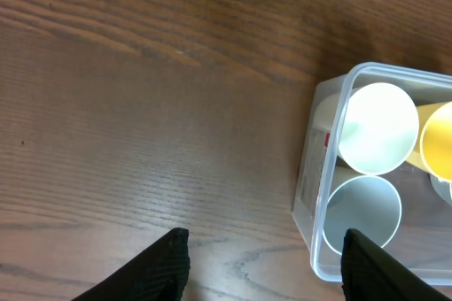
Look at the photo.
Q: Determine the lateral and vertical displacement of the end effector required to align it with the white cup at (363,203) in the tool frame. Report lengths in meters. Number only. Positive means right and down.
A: [0.106, 0.115]
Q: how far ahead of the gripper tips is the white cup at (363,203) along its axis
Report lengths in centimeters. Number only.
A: 16.8
